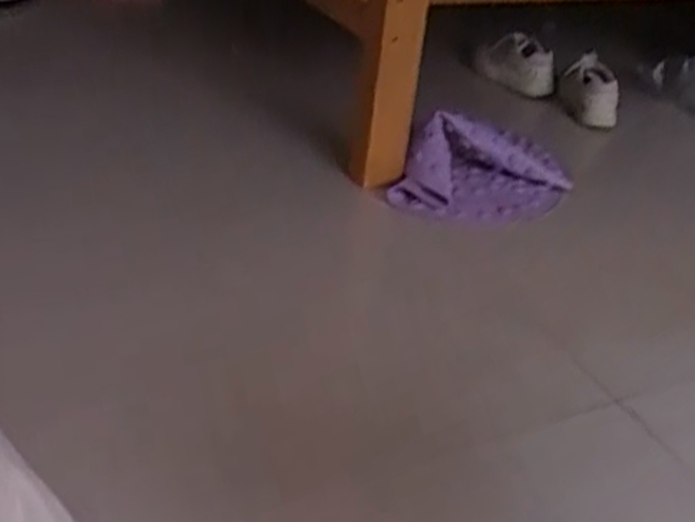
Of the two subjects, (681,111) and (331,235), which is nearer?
(331,235)

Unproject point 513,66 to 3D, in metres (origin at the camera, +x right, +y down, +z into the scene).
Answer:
(0.352, -0.411, 1.860)

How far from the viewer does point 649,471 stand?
3.146ft

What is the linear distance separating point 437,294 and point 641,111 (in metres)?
0.844

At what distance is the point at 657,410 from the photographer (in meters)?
1.054

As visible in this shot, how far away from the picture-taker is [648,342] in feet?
3.888

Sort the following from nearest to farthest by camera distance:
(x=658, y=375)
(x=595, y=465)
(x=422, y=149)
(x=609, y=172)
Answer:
1. (x=595, y=465)
2. (x=658, y=375)
3. (x=422, y=149)
4. (x=609, y=172)

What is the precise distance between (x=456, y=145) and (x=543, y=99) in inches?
20.48

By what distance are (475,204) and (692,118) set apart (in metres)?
0.679

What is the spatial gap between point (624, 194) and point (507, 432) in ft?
2.546

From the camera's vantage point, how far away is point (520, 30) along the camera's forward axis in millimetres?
1832

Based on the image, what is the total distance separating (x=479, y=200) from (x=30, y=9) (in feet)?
4.247

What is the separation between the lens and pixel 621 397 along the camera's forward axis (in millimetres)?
1072

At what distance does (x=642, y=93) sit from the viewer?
6.142 feet

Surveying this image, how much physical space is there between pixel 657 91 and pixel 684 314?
77.9 centimetres

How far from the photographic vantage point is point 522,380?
3.618ft

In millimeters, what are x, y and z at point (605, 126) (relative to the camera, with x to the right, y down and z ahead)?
(531, -276, 1806)

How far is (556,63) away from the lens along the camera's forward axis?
6.090 feet

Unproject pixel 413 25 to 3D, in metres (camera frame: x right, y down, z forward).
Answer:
(0.102, -0.363, 1.357)

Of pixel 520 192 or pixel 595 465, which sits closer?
pixel 595 465

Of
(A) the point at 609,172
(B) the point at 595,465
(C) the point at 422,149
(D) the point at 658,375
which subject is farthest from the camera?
(A) the point at 609,172

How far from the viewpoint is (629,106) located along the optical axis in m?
1.836
